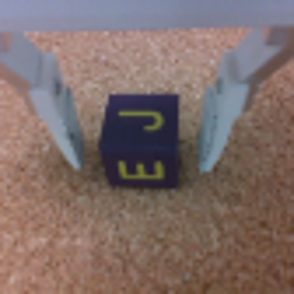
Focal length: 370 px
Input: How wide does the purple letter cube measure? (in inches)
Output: 1.3 inches.
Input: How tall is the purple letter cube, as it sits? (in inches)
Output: 1.4 inches.
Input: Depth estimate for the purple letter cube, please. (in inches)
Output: 6.4 inches.
